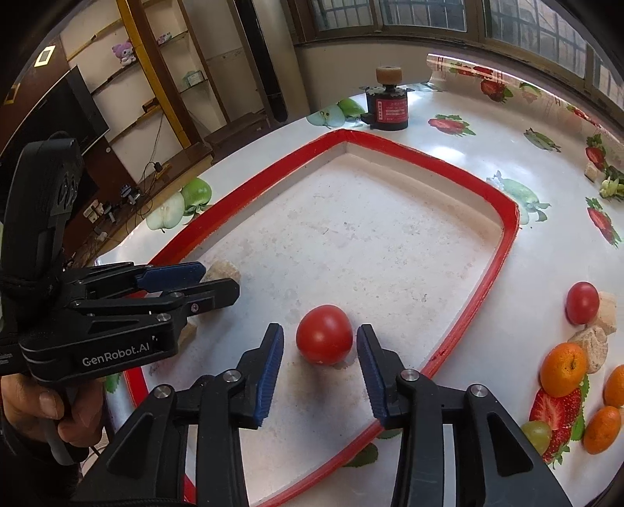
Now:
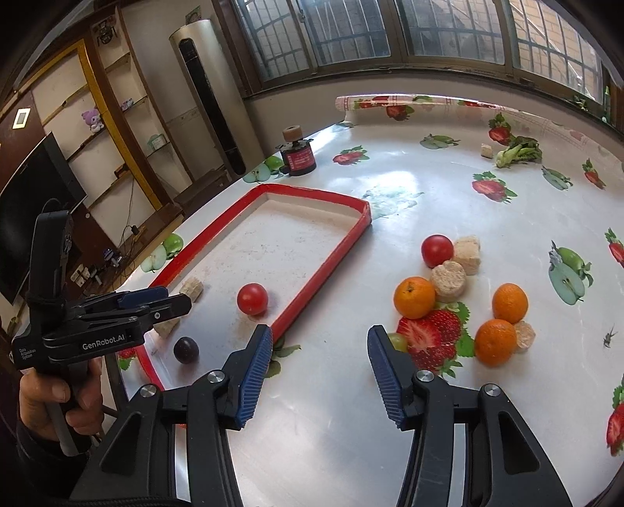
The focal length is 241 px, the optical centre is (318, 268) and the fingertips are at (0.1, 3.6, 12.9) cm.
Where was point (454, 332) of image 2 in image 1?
[575, 412]
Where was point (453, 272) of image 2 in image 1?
[601, 344]
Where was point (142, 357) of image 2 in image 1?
[132, 380]
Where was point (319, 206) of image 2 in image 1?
[432, 181]
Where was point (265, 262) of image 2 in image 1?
[353, 256]
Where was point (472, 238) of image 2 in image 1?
[613, 298]
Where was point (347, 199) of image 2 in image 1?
[480, 185]
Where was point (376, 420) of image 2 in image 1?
out of view
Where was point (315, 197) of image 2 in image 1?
[429, 166]
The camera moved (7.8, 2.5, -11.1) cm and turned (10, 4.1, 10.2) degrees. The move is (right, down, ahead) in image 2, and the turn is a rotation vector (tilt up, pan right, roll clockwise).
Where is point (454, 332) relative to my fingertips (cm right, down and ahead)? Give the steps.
Same point in image 1: (575, 412)
Lens distortion: too large to triangulate
Estimated depth: about 17.4 cm
Right of the camera: about 11.5 cm
Down from the camera: about 5.4 cm
Offset = (right, down, depth) - fingertips = (11.5, 5.4, 17.4) - (0.1, 3.6, 12.9) = (11.4, 1.8, 4.5) cm
Between the fingers? no
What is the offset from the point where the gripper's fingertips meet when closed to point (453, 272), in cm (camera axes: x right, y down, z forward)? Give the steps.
Same point in image 1: (601, 344)
Lens distortion: too large to triangulate
Estimated depth: about 18.2 cm
Right of the camera: about 11.6 cm
Down from the camera: about 0.4 cm
Offset = (right, down, depth) - fingertips = (11.6, 0.4, 18.2) - (0.1, 3.6, 12.9) = (11.5, -3.2, 5.3) cm
Between the fingers? no
